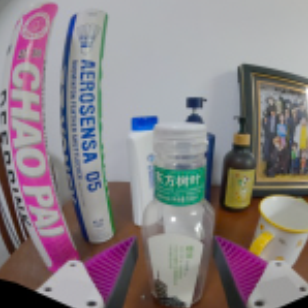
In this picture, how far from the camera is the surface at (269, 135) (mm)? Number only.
385
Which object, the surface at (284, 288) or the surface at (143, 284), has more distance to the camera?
surface at (143, 284)
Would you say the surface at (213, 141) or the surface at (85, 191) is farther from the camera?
surface at (213, 141)
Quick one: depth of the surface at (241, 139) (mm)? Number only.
329
